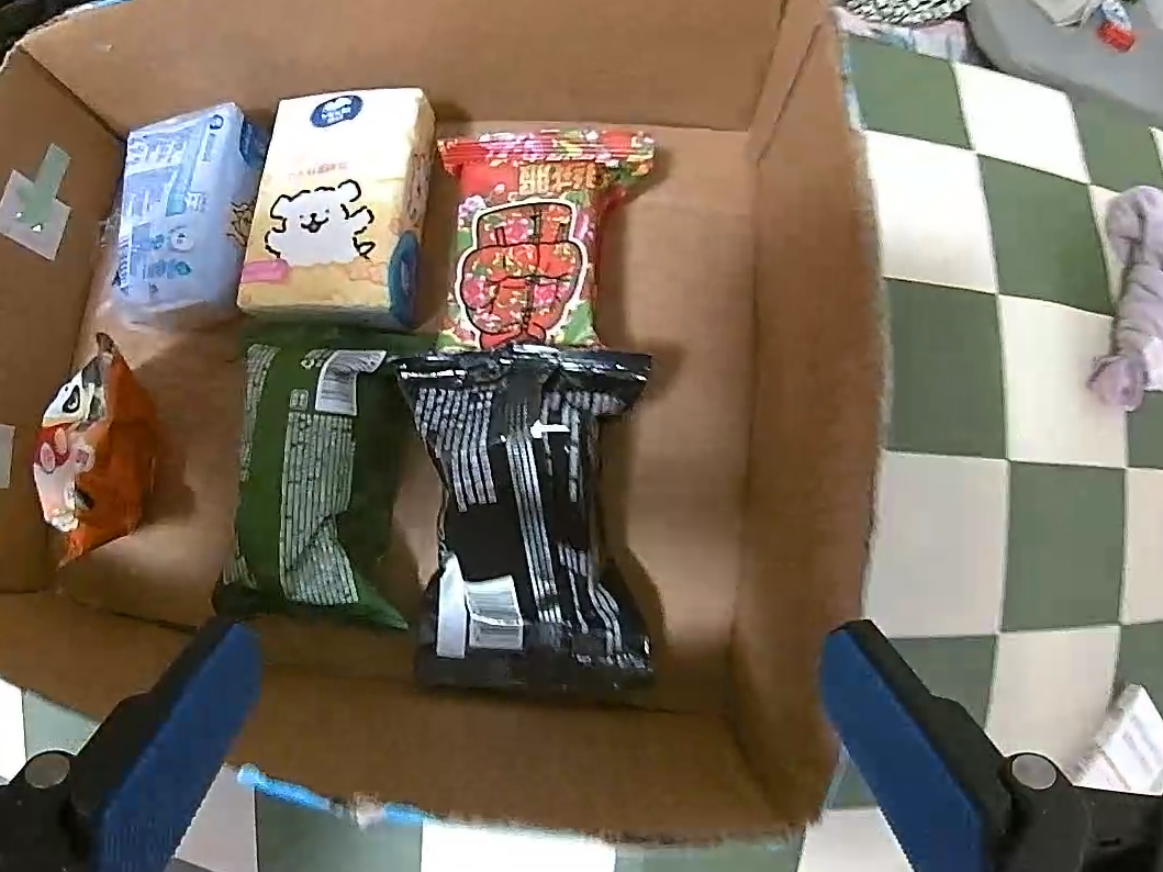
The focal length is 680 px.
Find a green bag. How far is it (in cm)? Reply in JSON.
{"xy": [319, 488], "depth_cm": 21.6}
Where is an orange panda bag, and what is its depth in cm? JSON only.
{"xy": [88, 455], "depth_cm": 21.4}
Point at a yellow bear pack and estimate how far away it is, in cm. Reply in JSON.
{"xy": [340, 213], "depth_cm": 22.9}
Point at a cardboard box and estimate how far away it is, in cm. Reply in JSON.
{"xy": [807, 367], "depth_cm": 18.6}
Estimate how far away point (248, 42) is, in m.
0.224
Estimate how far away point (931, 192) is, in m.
0.260
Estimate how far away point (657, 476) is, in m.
0.246
